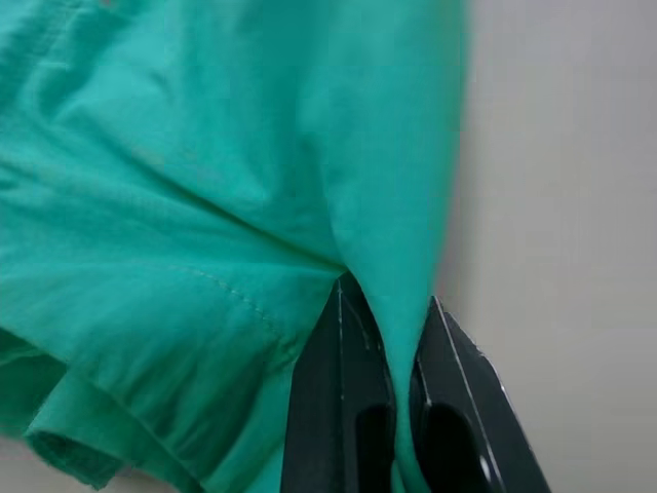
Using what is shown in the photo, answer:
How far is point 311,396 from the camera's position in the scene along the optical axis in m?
0.06

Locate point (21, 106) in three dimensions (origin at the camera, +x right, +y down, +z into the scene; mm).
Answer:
(-89, -40, 116)

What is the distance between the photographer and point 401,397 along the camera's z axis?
0.07 metres

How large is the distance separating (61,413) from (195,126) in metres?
0.07

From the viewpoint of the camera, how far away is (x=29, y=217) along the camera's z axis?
0.325 feet

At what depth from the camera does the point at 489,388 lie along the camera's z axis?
6.2cm

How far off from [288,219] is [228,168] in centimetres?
2.0

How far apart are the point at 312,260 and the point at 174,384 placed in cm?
3.8

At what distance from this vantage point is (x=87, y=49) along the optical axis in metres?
0.12

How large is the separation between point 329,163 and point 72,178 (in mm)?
68

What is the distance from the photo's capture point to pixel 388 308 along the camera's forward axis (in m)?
0.07

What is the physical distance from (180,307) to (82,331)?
0.061 feet

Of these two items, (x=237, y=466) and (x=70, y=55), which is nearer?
(x=237, y=466)

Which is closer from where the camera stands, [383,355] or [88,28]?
[383,355]

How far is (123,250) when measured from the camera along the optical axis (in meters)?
0.10

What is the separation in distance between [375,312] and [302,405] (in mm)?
20

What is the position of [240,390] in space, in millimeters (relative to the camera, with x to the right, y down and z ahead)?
(-18, 30, 82)

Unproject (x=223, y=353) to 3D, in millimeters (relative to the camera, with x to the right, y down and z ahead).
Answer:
(-21, 22, 82)

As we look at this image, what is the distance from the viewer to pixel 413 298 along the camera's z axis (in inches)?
2.83

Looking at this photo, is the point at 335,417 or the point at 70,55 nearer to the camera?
the point at 335,417

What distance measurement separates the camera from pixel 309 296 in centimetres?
8.8
